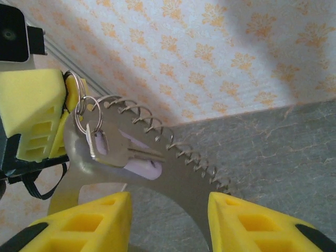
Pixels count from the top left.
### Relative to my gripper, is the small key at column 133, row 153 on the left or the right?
left

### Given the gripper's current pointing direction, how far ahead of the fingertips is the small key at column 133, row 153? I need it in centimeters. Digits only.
1.9

